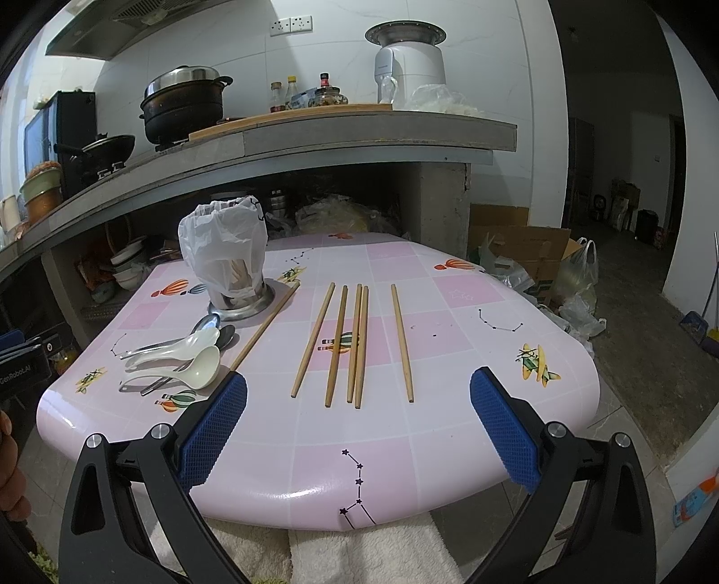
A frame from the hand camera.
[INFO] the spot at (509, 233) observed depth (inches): 33
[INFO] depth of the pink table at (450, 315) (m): 0.37
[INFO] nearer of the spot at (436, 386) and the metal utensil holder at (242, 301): spot at (436, 386)
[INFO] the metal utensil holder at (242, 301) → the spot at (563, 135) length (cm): 161
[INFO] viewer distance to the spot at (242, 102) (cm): 84
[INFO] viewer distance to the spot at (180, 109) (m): 0.53
